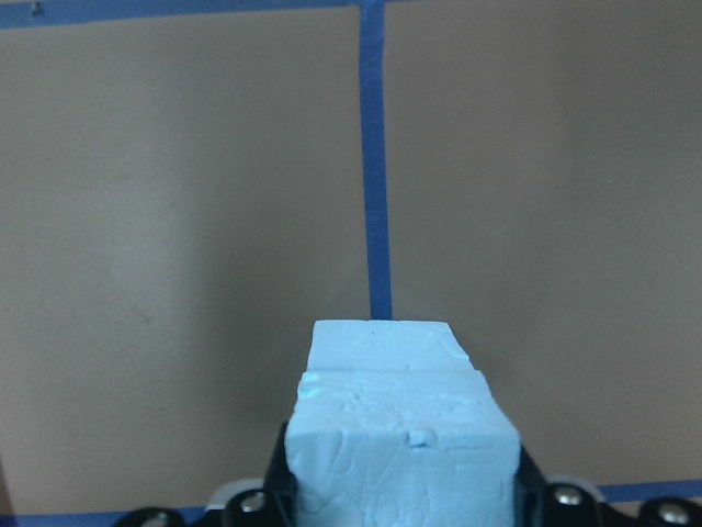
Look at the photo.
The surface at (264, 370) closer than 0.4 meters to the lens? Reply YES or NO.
YES
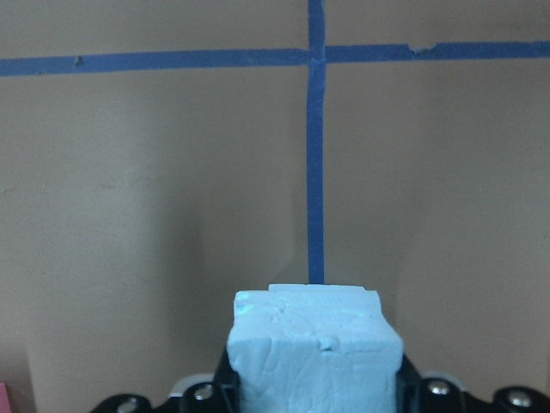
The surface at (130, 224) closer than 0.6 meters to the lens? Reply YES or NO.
YES
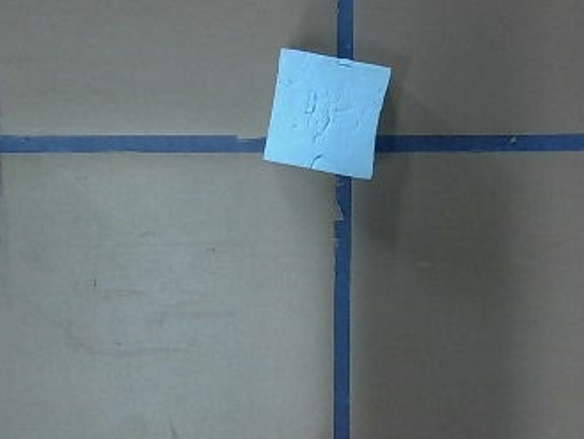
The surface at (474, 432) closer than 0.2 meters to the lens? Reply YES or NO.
NO
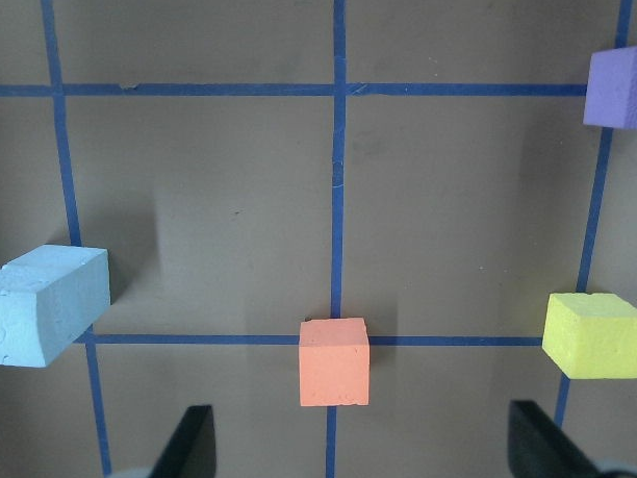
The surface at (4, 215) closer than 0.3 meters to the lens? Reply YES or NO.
NO
